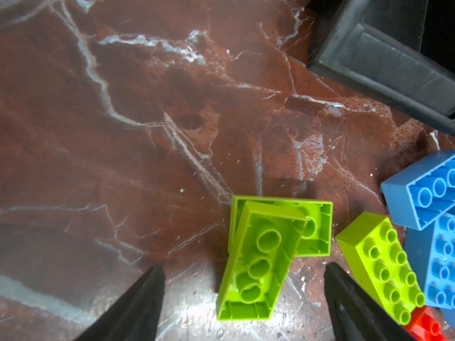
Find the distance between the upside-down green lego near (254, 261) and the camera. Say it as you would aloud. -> ten centimetres
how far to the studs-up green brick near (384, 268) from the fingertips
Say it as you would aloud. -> nine centimetres
